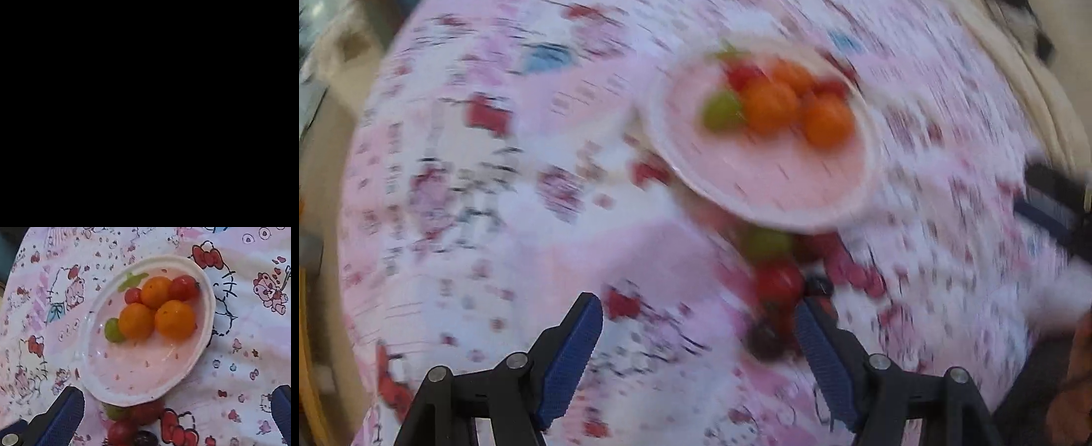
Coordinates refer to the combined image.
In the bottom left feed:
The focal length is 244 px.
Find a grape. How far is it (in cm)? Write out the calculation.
Location: (114, 330)
Edges: (108, 319), (117, 342)
Span in the image = sqrt((117 - 108)^2 + (342 - 319)^2) = 25 px
Real span: about 3.2 cm
Depth = focal length * real span / span in the image = 244 * 3.2 / 25 = 31.2 cm
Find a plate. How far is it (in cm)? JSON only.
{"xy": [147, 373], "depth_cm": 27.4}
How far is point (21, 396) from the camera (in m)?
0.367
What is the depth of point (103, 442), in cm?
25.9
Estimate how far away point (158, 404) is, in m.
0.242
